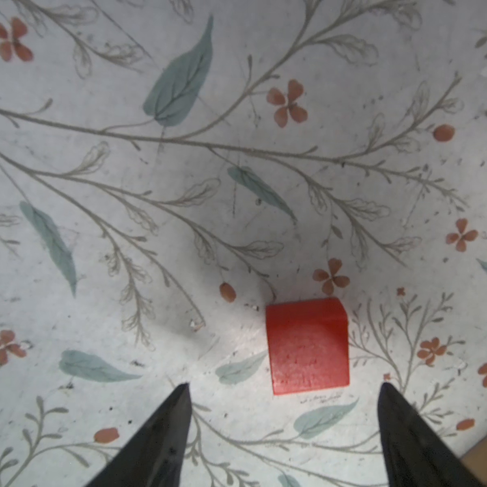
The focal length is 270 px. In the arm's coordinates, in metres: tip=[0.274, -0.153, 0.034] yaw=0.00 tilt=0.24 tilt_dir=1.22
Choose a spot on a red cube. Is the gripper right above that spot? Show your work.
Red cube: at (307, 346)
Going straight down, the gripper lands at: (279, 380)
Gap right in the image: about 0.010 m
Gap up in the image: about 0.013 m
Image right, in the arm's axes = (cos(yaw), sin(yaw)) = (cos(0.00), sin(0.00)) = (1.000, 0.000)
Image up, in the arm's axes = (-sin(yaw), cos(yaw)) = (0.000, 1.000)
Move = gap right * image right + gap up * image up = 0.010 * (1.000, 0.000) + 0.013 * (0.000, 1.000) = (0.010, 0.013) m
Target = tip + move = (0.274, -0.153) + (0.010, 0.013) = (0.284, -0.140) m
Distance to move = sqrt(0.010^2 + 0.013^2) = 0.016 m
Lined up (within 0.02 m)? 0.016 < 0.02, so yes
